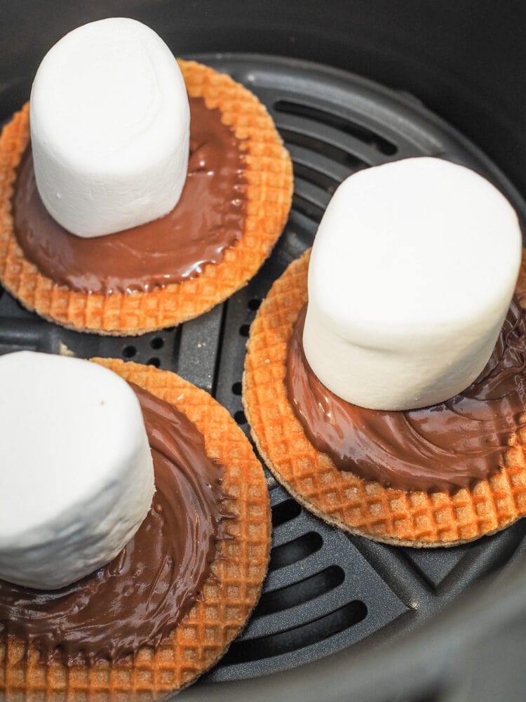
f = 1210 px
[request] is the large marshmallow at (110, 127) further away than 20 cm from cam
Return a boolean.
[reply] true
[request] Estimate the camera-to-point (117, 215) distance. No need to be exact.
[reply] About 29 cm from the camera.
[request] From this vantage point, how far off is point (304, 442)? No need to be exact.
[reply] 29 cm or so.
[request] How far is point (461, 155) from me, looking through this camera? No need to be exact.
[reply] Roughly 33 cm from the viewpoint.
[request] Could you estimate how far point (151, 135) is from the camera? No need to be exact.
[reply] Roughly 28 cm.
